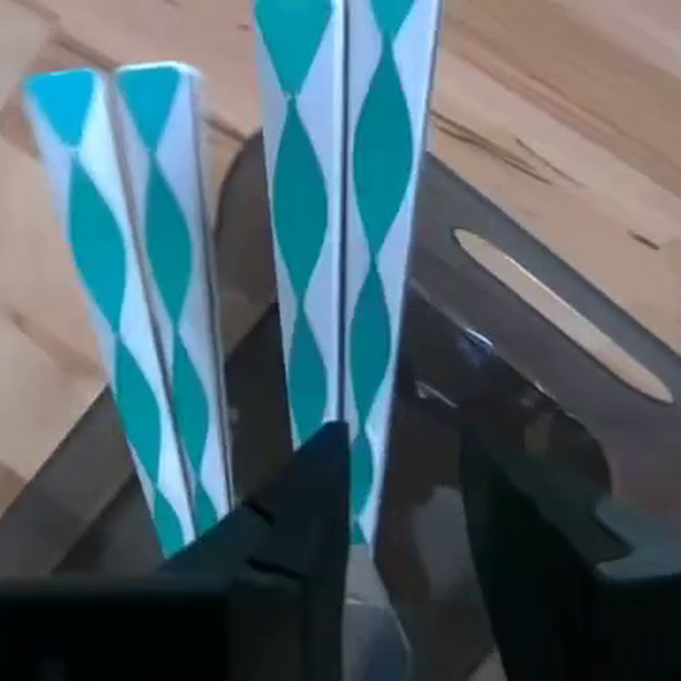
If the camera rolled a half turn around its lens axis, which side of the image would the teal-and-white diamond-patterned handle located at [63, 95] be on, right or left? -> Right.
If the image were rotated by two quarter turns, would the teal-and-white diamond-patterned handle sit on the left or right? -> Right.
